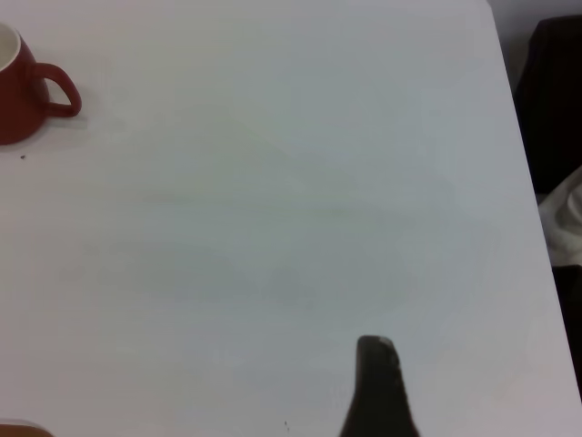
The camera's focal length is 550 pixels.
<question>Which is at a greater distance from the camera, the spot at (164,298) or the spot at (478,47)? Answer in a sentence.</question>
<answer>The spot at (478,47) sits farther back.</answer>
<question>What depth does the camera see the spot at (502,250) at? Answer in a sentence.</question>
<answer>The spot at (502,250) sits about 553mm away.</answer>
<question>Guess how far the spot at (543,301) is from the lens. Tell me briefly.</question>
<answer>529mm or so.</answer>
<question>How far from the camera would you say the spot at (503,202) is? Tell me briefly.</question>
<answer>Estimated at 583mm.</answer>
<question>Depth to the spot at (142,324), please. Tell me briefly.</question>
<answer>482mm or so.</answer>
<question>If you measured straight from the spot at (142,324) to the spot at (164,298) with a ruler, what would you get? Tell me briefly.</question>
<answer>approx 30mm</answer>
